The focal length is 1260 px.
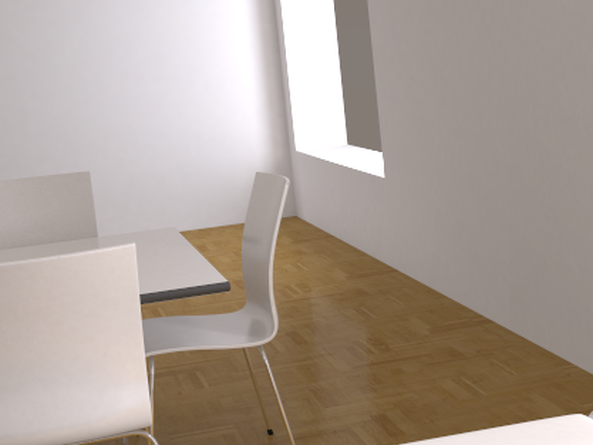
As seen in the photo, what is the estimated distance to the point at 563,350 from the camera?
16.4 feet

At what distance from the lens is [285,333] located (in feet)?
19.6

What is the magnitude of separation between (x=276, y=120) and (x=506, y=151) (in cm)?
445

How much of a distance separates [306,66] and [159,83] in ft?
3.60

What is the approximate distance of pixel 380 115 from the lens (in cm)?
710

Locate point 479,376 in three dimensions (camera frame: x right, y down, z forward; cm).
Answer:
(71, 59, 492)

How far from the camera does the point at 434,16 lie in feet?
19.6

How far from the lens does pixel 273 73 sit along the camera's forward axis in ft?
31.4

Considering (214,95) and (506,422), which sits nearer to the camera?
(506,422)

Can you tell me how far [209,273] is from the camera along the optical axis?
366 cm

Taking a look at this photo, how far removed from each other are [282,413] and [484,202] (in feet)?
6.72

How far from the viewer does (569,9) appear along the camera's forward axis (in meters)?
4.51

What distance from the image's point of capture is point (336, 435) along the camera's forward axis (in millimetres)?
4403

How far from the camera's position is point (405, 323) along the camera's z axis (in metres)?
5.90

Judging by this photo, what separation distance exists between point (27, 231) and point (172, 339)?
1.21 m

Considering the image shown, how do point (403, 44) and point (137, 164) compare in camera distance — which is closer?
point (403, 44)

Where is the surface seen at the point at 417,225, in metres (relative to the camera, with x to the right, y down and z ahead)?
(0.64, 0.01, 6.70)

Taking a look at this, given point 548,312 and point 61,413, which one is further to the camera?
point 548,312

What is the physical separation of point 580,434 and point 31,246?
326cm

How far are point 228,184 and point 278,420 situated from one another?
16.6 feet

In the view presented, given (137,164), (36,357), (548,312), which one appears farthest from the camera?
(137,164)

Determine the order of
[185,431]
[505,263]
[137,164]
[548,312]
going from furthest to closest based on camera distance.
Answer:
1. [137,164]
2. [505,263]
3. [548,312]
4. [185,431]

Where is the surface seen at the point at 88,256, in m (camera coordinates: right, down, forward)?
(-0.48, 0.08, 2.98)
